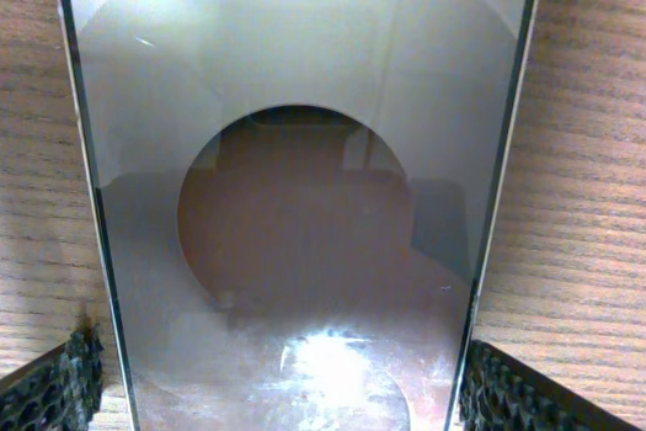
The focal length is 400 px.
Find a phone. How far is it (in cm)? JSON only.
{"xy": [297, 122], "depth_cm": 7.9}
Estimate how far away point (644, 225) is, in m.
0.092
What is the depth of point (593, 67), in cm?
7.9
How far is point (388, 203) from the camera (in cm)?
8.5
